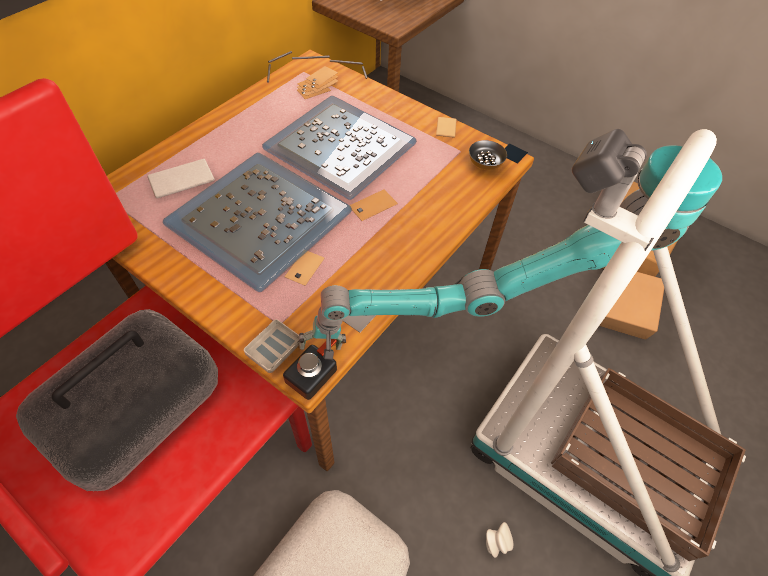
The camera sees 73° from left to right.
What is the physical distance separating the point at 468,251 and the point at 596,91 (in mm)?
1174

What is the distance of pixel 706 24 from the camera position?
2376mm

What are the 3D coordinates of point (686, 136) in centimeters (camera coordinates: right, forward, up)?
(161.3, 275.4, 80.8)

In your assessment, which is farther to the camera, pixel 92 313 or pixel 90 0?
pixel 92 313

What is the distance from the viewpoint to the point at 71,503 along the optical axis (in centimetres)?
149.4

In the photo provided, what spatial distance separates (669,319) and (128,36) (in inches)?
109.73

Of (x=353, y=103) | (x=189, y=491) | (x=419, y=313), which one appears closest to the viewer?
(x=419, y=313)

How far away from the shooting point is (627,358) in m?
2.43

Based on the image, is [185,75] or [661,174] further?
[185,75]

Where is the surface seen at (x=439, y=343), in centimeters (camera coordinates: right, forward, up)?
(26.3, 244.6, -26.3)

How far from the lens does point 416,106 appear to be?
88.70 inches

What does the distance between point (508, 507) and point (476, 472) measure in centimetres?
17.5

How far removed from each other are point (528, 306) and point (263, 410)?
4.822 ft

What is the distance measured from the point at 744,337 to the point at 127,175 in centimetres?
286.6

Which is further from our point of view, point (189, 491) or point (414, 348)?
point (414, 348)

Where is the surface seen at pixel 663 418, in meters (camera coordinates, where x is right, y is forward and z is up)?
(1.073, 1.984, -0.501)

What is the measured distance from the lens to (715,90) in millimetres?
2529

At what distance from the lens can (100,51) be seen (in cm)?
208.3

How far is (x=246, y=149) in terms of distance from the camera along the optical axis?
204.9 centimetres

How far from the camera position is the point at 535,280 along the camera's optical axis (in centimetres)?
131.6

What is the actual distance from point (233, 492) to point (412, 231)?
1235 mm

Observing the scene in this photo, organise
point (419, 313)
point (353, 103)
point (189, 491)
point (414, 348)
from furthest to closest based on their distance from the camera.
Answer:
point (414, 348) → point (353, 103) → point (189, 491) → point (419, 313)

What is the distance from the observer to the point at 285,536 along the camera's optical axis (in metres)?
1.79
